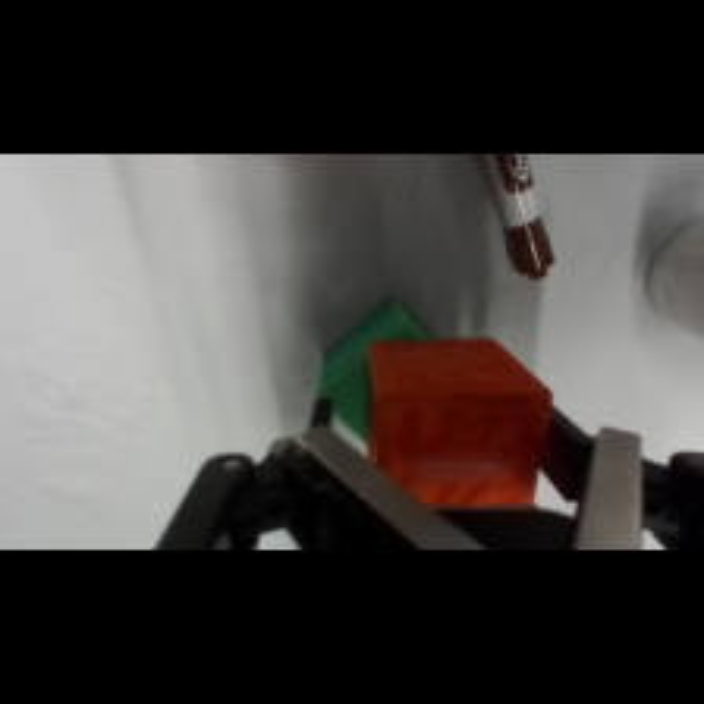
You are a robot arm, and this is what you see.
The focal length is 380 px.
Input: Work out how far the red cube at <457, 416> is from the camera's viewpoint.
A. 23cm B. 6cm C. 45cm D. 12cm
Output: D.
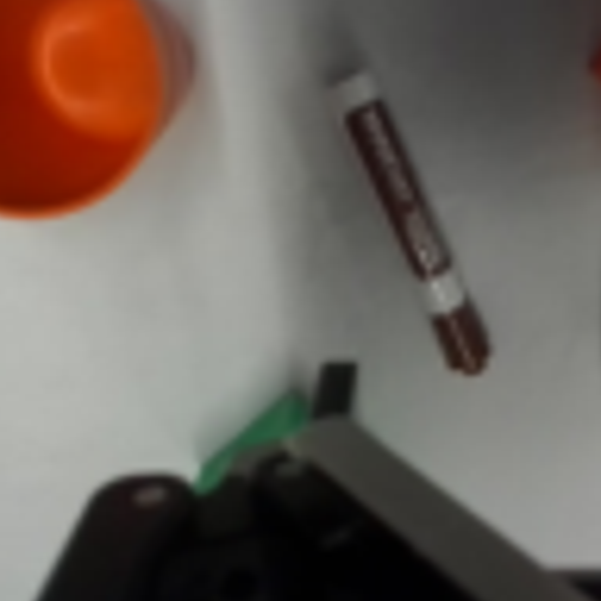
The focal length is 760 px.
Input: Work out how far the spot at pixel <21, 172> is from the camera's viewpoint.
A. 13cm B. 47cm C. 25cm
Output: C.
